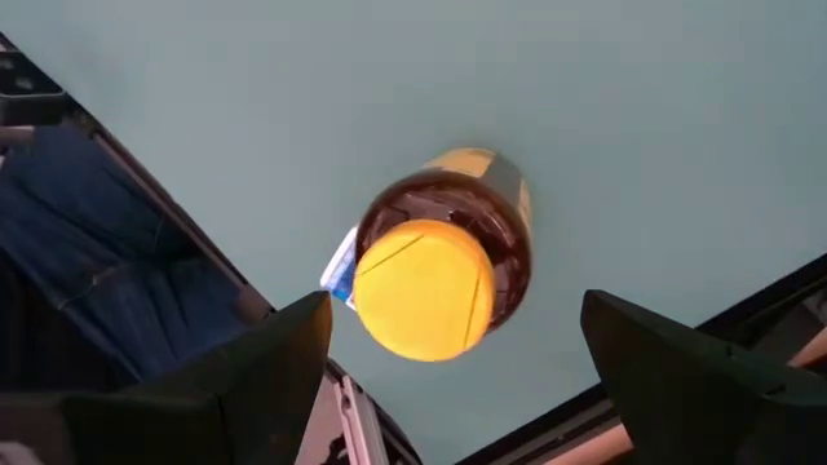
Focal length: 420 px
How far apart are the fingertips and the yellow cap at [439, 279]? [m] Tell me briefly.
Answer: Something like 0.022 m.
